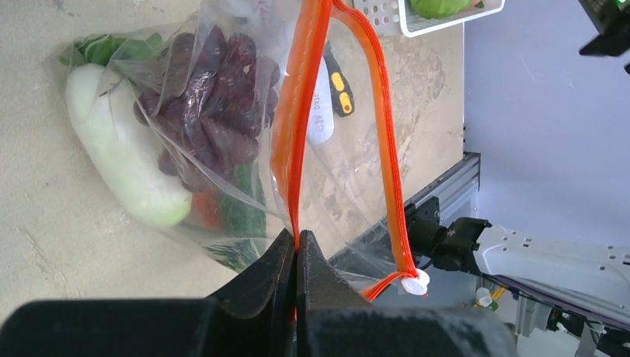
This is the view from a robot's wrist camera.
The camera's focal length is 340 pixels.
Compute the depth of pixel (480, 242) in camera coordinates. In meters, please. 0.508
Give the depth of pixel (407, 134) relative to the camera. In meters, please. 0.586
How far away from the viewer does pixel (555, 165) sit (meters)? 0.671
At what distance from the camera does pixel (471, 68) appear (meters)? 0.723
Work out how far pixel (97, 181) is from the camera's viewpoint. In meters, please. 0.286
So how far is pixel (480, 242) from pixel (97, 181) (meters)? 0.501
